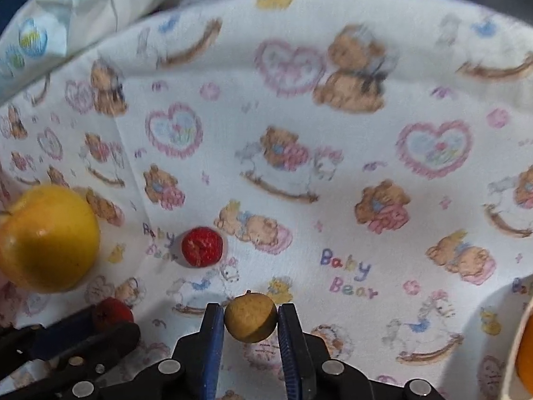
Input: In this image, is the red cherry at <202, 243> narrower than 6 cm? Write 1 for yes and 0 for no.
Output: 1
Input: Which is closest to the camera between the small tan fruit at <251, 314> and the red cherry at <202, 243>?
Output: The small tan fruit is the nearer one.
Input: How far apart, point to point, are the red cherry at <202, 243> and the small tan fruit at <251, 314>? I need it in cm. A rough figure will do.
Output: About 7 cm.
